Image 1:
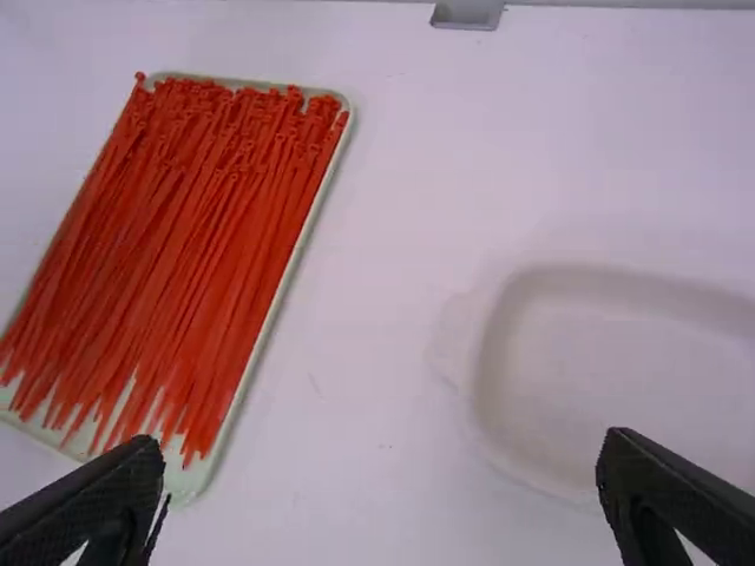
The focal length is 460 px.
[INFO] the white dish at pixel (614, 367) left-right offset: 15.2 cm to the right
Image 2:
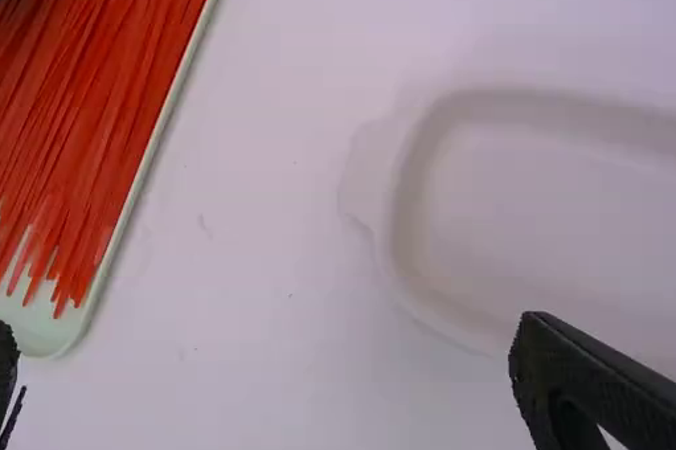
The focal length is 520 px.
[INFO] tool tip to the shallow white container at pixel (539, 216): 25.0 cm
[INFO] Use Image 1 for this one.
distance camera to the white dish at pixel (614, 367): 30.0 cm
